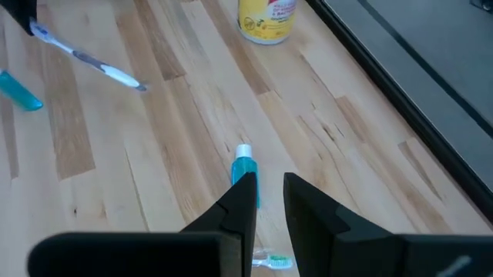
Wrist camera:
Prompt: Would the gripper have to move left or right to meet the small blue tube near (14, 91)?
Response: The small blue tube near (14, 91) is positioned to the gripper's left.

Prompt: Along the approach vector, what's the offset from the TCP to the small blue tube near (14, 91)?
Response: The remaining forward travel before the fingers are even with the small blue tube near (14, 91) is 24.2 centimetres.

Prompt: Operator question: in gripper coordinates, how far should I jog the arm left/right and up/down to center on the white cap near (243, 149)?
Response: In the gripper frame, pointing the fingers straight at the white cap near (243, 149) calls for a shift of 1.5 centimetres left and 8.2 centimetres down.

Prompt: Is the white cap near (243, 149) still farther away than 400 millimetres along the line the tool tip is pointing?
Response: no

